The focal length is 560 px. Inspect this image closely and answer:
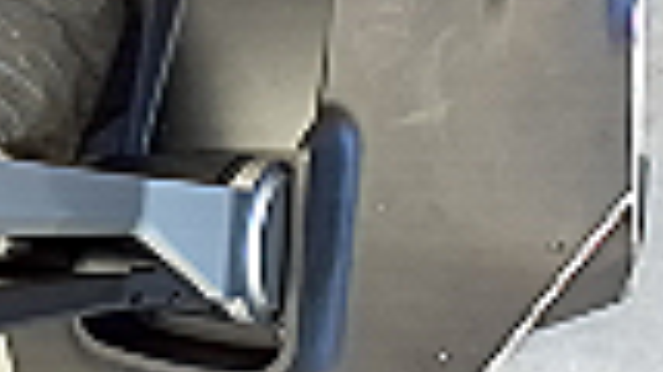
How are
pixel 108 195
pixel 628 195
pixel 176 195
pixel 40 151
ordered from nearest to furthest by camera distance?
pixel 108 195, pixel 176 195, pixel 628 195, pixel 40 151

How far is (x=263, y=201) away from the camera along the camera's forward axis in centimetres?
37.9

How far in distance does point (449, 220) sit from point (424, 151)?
0.06 meters

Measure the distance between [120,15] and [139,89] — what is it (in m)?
0.07

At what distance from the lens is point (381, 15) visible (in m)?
0.46

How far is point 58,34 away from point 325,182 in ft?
0.74

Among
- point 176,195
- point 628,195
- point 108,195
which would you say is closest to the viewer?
point 108,195

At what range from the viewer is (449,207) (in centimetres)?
40.9

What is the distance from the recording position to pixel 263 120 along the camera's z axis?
0.51 metres

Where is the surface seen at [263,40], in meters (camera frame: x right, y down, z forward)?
(-0.065, -0.138, 0.527)

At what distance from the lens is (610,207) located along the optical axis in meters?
0.38

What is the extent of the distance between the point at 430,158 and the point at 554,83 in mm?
101

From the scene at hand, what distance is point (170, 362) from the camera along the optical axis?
0.44 metres

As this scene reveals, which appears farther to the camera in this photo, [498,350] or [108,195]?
[498,350]

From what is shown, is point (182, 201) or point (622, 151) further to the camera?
point (622, 151)

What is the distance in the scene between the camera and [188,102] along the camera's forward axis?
537mm

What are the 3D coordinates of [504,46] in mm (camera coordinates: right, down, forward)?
(128, -104, 424)

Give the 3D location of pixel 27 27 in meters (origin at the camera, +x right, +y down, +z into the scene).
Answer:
(-0.210, -0.110, 0.377)

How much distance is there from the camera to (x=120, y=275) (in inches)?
12.12

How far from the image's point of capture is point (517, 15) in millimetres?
425

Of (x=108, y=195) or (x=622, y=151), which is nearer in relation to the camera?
(x=108, y=195)

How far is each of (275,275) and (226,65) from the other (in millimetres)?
239

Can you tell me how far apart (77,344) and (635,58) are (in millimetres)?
509
